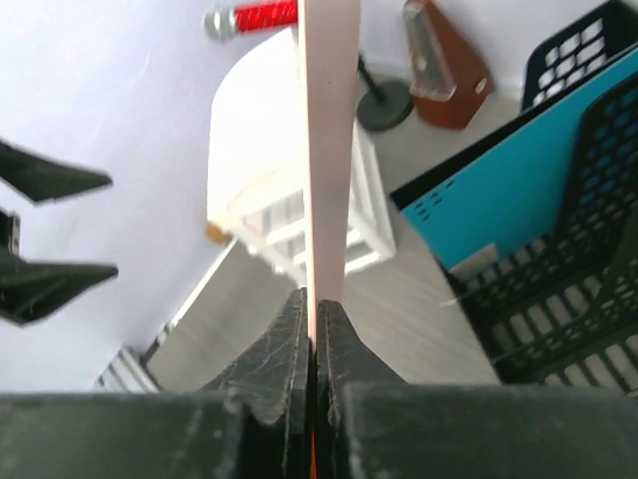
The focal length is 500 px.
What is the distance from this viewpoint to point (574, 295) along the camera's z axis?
58.9 cm

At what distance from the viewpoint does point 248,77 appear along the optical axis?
69.3 cm

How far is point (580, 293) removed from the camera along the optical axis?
0.59 metres

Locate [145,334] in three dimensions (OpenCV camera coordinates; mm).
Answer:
(-342, 187, 992)

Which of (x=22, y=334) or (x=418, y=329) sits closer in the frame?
(x=418, y=329)

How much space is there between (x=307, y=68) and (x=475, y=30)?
721mm

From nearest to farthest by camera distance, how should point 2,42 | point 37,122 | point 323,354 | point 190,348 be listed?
point 323,354 → point 2,42 → point 37,122 → point 190,348

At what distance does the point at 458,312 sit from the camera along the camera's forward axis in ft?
2.15

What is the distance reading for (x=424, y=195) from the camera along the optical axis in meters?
0.40

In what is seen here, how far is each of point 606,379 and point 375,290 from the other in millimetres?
316

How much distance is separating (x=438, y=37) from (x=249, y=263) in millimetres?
481

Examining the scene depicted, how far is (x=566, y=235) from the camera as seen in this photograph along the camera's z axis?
0.53 metres

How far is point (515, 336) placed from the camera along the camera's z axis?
1.975 feet

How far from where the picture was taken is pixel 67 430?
0.03 meters

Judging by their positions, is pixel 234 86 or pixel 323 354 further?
pixel 234 86

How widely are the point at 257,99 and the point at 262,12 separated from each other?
0.533 ft

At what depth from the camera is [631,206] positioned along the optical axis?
523 millimetres

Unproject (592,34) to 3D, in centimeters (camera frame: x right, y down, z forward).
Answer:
(24.5, -18.4, 44.7)

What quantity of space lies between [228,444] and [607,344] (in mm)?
617

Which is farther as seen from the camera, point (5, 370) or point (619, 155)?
point (5, 370)

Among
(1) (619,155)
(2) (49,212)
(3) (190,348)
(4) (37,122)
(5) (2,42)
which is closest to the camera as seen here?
(1) (619,155)

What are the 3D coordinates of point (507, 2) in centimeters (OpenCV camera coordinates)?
(24.4, -30.6, 65.0)

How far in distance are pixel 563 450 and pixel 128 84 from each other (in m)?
0.87
